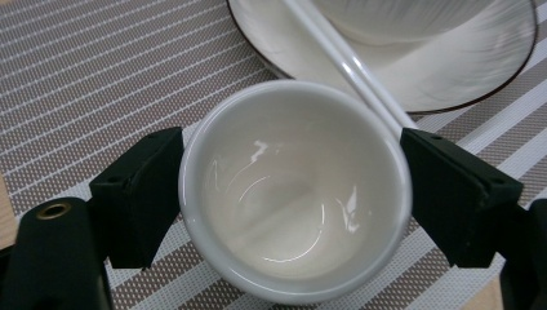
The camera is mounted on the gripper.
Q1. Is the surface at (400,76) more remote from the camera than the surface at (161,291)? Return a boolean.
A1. True

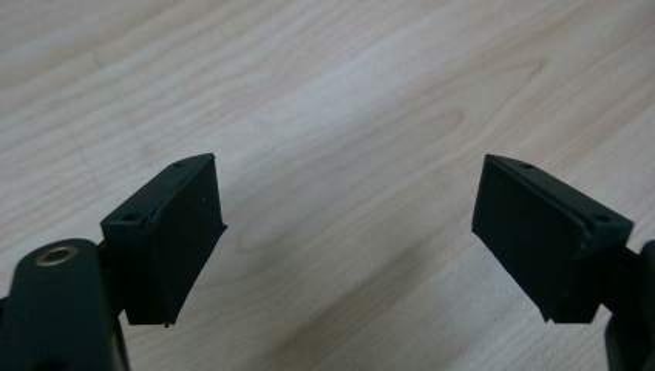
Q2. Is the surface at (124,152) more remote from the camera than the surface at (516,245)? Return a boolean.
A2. True

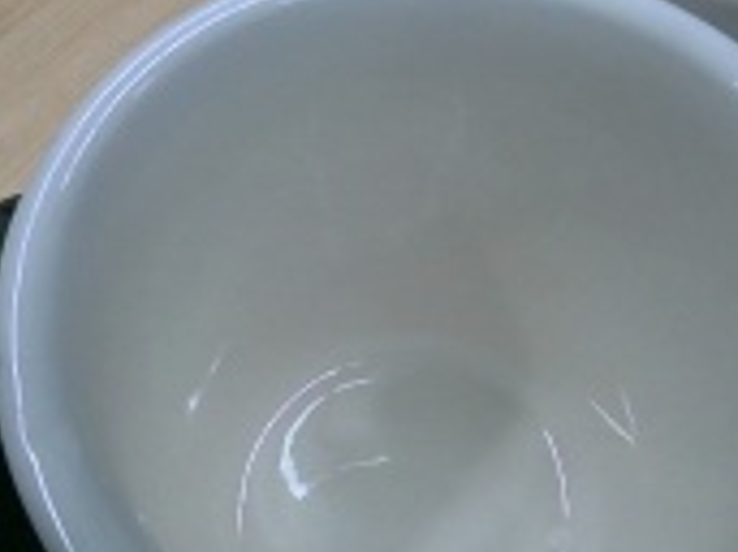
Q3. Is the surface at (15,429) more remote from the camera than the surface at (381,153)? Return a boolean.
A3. False

